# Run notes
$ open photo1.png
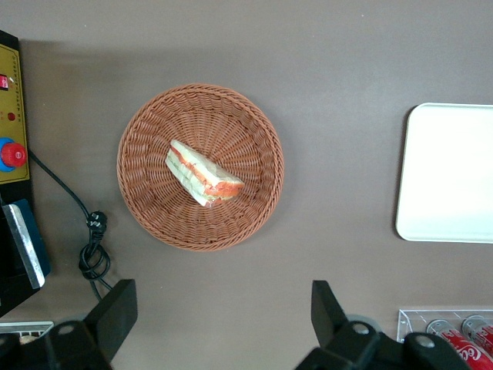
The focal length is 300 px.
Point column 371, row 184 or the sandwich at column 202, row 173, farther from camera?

point column 371, row 184

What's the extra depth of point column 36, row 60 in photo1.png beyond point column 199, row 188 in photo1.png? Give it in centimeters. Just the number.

8.4

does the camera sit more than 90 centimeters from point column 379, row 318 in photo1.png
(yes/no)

No.

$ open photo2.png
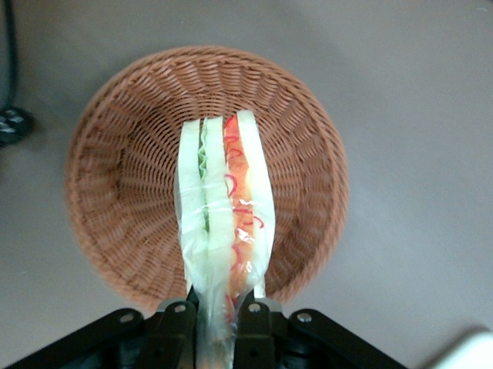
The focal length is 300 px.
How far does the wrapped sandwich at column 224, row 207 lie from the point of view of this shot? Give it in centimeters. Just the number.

14.1

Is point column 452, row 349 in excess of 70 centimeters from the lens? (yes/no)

No.

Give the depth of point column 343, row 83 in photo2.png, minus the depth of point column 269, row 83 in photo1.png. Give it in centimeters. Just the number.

-20.1

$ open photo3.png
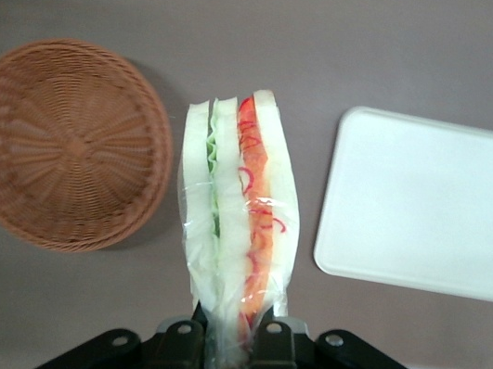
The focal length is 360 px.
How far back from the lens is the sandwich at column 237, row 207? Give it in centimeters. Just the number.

15.1

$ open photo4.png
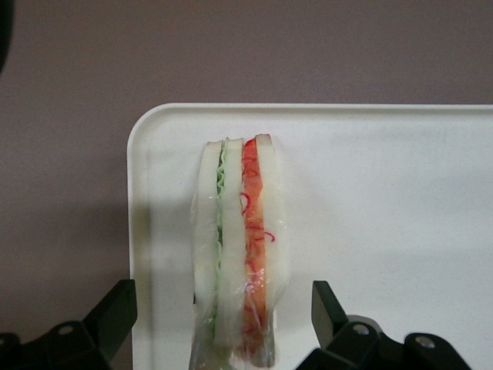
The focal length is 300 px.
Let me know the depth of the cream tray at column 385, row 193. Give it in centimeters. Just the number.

22.6

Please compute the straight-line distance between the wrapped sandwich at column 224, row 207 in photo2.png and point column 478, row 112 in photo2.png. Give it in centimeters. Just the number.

37.7

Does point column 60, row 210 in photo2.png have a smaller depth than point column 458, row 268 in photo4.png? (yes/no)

No.

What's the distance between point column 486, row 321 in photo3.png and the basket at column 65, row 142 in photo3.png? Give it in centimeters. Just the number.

73.8

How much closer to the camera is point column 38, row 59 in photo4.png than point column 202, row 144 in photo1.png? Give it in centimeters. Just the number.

33.3

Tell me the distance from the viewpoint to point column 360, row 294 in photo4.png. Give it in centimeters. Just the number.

22.9

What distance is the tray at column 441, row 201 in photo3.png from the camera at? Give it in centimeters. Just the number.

55.7

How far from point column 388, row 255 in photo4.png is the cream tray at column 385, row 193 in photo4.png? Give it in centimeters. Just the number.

4.8

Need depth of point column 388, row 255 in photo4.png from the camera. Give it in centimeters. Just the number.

22.9

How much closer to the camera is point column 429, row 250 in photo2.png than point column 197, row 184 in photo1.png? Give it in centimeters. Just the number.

8.3

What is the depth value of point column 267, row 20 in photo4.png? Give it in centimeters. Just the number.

22.0

